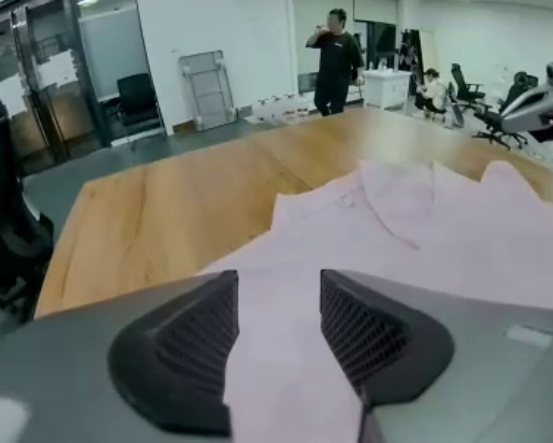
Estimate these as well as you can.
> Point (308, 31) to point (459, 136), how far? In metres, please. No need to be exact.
About 4.05 metres, straight-line.
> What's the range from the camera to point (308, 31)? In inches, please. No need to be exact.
The camera is 119 inches from point (308, 31).
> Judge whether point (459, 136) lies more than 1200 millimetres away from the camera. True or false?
false
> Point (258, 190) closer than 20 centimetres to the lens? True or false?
false
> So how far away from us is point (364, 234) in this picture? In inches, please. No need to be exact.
Roughly 11 inches.
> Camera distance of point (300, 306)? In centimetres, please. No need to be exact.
Around 22 centimetres.
